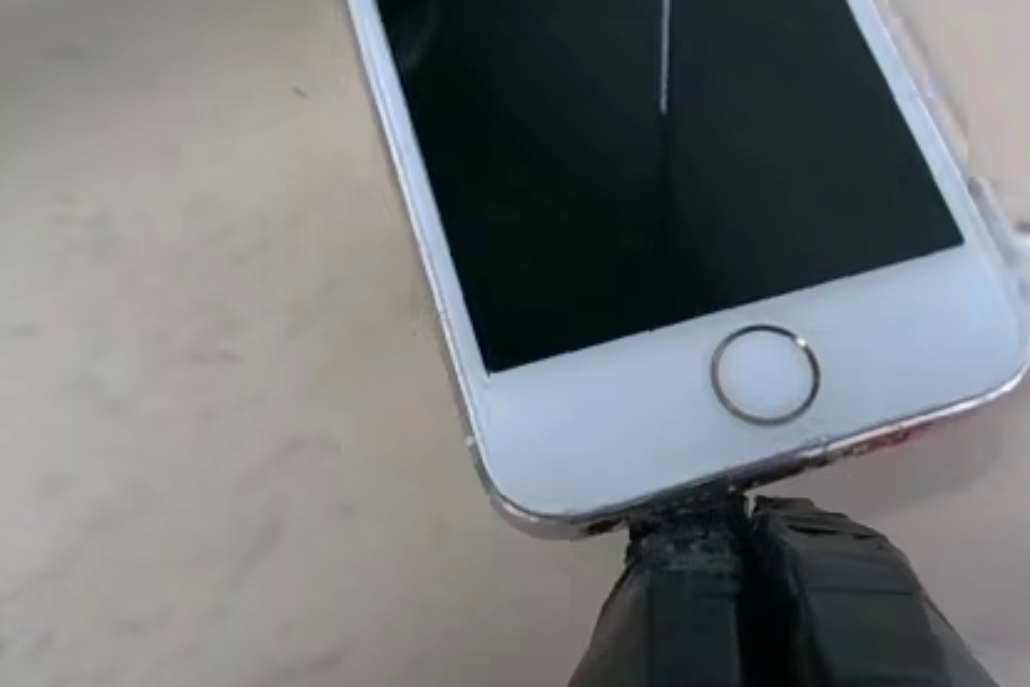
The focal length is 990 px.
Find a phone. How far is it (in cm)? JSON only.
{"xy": [774, 299], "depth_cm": 10.3}
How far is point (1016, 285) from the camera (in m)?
0.110
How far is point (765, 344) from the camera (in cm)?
10.2
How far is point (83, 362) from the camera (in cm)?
11.1
